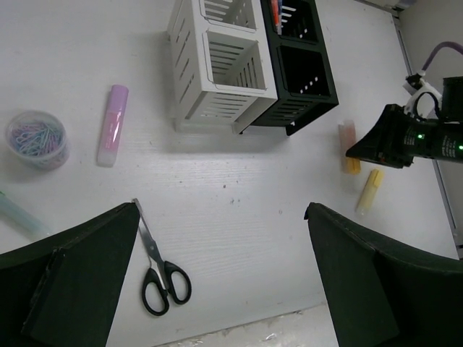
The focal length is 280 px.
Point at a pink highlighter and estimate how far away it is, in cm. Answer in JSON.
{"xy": [113, 126], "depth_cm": 39.4}
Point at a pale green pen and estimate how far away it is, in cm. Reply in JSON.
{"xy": [18, 214], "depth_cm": 32.7}
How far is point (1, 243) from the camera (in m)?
0.323
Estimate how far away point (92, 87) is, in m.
0.408
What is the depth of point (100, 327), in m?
0.108
